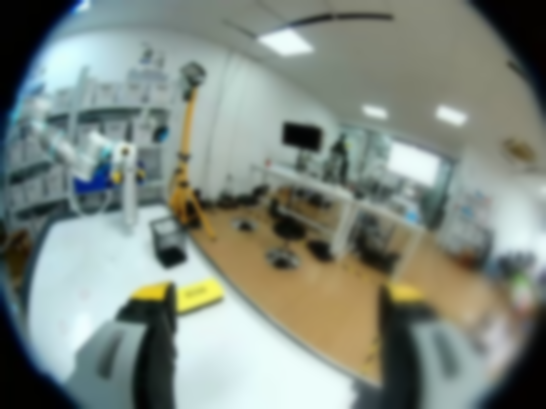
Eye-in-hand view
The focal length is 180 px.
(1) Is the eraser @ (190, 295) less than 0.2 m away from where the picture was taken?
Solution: No
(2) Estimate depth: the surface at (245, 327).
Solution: About 0.28 m
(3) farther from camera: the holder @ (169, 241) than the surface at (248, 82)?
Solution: No
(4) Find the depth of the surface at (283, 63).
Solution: About 2.46 m
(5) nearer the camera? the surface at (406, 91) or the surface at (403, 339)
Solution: The surface at (403, 339)
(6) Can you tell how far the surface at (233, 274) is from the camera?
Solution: About 1.46 m
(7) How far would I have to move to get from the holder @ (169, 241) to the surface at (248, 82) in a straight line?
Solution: About 3.11 m
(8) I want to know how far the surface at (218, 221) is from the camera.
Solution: About 2.30 m
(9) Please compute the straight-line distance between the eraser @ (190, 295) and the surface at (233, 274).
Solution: About 1.26 m
